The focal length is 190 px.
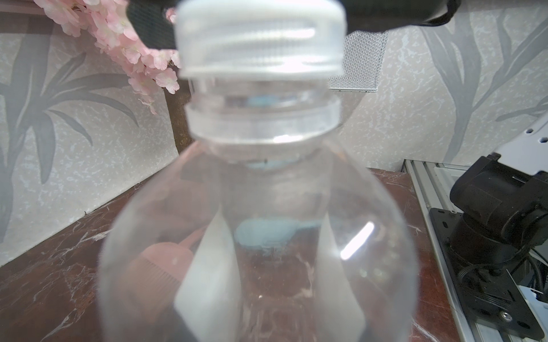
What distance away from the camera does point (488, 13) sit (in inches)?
15.34

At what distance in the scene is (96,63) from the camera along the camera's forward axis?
1.540 ft

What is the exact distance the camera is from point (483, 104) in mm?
457

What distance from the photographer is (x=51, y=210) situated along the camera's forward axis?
428 millimetres

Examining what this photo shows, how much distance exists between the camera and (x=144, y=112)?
1.949 feet

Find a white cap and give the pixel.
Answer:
(260, 38)

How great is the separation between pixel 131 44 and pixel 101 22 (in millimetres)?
38

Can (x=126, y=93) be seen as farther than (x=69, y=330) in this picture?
Yes

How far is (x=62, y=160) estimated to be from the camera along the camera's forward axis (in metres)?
0.435

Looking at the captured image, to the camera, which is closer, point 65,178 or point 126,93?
point 65,178

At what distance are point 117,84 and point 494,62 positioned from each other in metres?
0.911

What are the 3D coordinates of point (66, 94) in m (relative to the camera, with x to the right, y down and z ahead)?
(-0.464, -0.160, 0.428)

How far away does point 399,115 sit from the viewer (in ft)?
1.744

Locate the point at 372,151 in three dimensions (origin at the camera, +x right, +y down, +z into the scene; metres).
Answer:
(0.313, -0.056, 0.602)

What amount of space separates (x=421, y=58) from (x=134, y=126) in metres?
0.790

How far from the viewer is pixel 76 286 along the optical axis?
30.8cm

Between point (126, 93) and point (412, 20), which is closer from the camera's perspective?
point (412, 20)

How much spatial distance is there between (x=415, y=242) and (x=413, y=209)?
89mm
